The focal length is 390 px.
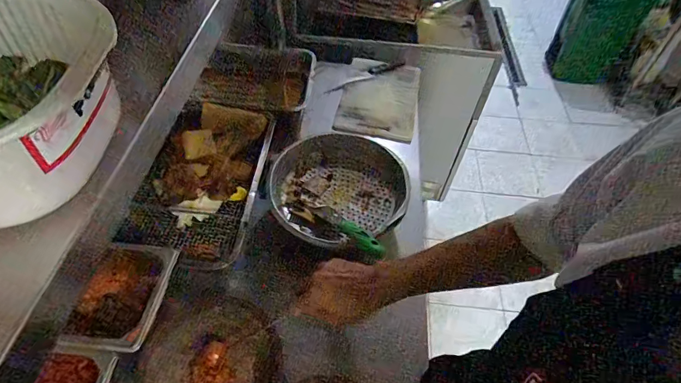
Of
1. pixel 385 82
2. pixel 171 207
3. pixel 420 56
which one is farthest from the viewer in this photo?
pixel 420 56

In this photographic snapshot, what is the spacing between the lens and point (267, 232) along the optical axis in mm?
657

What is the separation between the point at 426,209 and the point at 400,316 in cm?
116.1

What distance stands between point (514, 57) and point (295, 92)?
1.581 metres

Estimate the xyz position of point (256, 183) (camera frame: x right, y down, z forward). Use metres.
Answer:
(-0.162, -0.016, 0.754)

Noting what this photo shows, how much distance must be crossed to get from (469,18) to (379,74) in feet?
2.191

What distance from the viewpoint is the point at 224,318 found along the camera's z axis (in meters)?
0.610

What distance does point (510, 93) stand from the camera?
221.5cm

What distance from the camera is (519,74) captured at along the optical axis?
7.081 feet

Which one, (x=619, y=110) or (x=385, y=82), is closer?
(x=385, y=82)

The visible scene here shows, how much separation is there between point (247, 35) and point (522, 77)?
176.7 centimetres

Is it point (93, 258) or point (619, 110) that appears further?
point (619, 110)

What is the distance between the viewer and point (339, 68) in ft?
3.302

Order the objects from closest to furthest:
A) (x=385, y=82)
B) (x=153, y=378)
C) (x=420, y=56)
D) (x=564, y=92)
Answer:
(x=153, y=378), (x=385, y=82), (x=420, y=56), (x=564, y=92)

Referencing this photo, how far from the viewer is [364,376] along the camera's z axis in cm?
53.6

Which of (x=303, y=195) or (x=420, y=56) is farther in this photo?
(x=420, y=56)

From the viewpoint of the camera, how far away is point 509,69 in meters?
2.097

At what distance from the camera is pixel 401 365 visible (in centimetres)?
50.8

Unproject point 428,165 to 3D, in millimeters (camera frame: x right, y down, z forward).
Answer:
(349, -105, 1544)

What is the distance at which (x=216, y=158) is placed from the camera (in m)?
0.783

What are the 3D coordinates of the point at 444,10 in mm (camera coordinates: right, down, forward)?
(361, -629, 1354)

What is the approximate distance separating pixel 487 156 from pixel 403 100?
36.01 inches

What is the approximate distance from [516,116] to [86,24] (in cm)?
233.4
